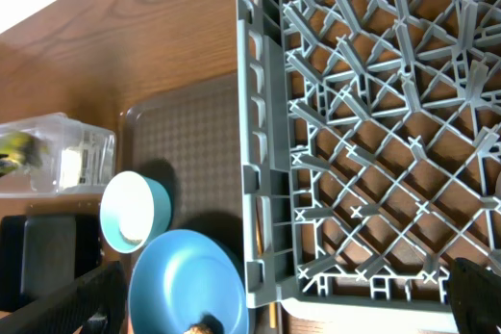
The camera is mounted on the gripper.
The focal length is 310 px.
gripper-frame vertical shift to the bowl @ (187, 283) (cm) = down by 26.3
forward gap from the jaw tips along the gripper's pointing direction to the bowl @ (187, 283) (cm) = 27.0
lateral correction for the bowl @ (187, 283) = left
